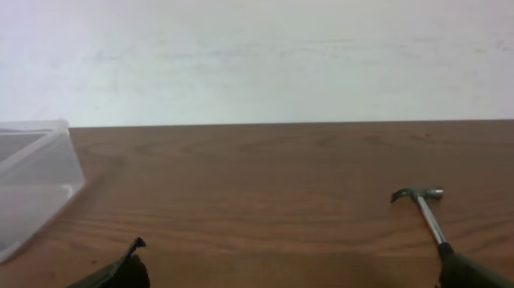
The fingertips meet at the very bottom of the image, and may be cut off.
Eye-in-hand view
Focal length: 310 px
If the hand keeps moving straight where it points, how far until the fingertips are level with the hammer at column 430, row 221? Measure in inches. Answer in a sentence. For the fingertips to be even with the hammer at column 430, row 221, the arm must advance 8.7 in.
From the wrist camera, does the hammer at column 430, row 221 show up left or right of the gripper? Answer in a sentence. Compared with the jaws, the hammer at column 430, row 221 is off to the right.
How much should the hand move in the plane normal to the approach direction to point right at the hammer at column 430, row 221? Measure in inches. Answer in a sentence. Aligning the claw with the hammer at column 430, row 221 in the tool frame takes 6.2 in to the right and 5.1 in down.
